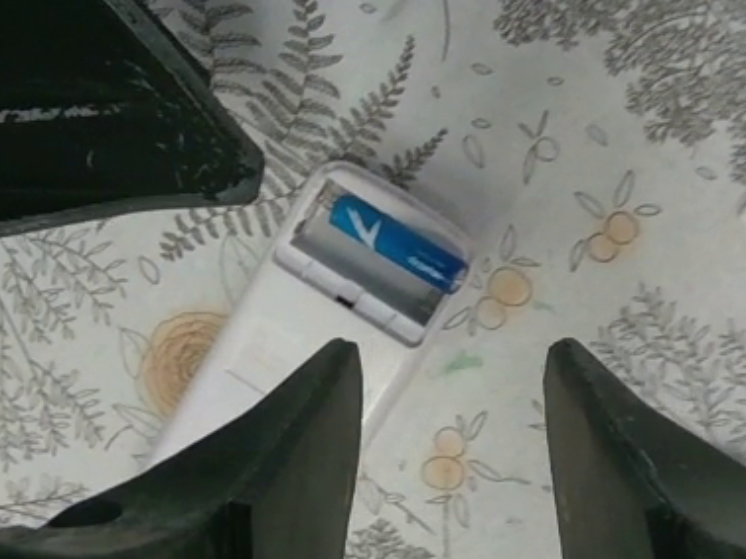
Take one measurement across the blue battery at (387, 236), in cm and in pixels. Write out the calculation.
Physical size: about 4.2 cm
Edge pixels: (332, 204), (458, 278)
Size in pixels = sqrt((458 - 332)^2 + (278 - 204)^2) = 146 px
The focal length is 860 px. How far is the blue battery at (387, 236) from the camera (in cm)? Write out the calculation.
Depth = focal length * physical size / size in pixels = 860 * 4.2 / 146 = 24.7 cm
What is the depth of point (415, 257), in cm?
23.3
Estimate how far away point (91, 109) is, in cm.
16.9
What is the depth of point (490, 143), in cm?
24.8
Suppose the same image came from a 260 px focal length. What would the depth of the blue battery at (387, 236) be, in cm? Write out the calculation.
Depth = focal length * physical size / size in pixels = 260 * 4.2 / 146 = 7.5 cm
